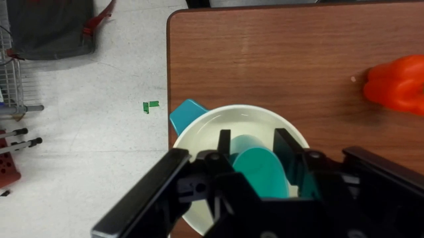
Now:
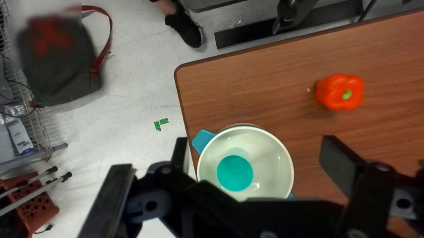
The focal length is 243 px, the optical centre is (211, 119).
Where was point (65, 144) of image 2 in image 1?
[41, 106]
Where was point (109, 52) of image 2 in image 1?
[109, 15]
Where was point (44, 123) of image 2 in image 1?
[22, 78]
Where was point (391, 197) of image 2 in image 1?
on the gripper
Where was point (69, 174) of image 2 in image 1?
[39, 139]
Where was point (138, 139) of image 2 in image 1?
[122, 118]
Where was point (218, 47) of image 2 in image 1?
hidden
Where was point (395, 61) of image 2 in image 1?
out of view
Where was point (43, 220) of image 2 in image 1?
[1, 184]
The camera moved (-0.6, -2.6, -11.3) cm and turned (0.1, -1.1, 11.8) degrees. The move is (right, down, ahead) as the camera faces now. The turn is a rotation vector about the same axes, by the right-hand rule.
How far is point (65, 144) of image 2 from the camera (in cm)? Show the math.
Match in image 1: (41, 106)
Lens distortion: small
Corrected for the turn = (41, 106) rotated by (-0.1, 1.1, -11.8) degrees = (49, 141)
Shift in x = 49 − 65 = -16 px
Pixels from centre = 49 − 211 = -162 px
Depth = (focal length × move right − pixels from centre × move ahead) ÷ shift = (243 × (-0.6) − (-162) × (-11.3)) ÷ (-16) = (-145.8 − 1830.6) ÷ (-16) = -1976.4 ÷ (-16) = 123.5 cm
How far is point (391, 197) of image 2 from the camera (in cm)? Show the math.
Match in image 1: it moves with the camera, so can't triangulate
Estimated depth ≈ 8.9 cm
